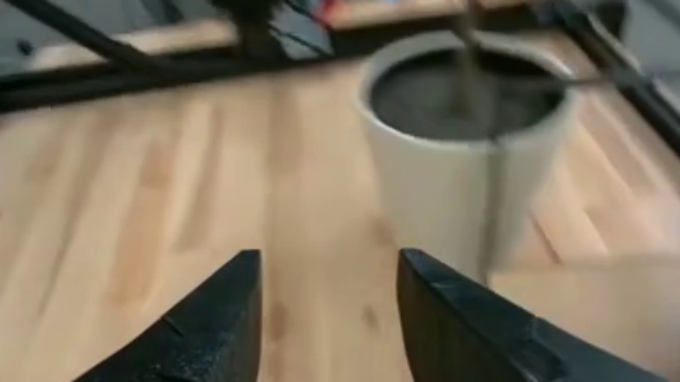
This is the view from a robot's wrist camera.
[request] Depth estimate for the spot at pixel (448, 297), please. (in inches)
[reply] ~3 in
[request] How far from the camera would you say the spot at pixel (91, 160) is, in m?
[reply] ~0.59 m
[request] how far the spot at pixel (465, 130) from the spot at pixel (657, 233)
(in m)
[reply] ~0.20 m
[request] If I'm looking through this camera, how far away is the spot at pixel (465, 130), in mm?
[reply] ~347 mm
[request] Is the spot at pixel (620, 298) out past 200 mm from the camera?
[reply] yes
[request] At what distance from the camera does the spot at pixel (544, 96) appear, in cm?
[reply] ~35 cm
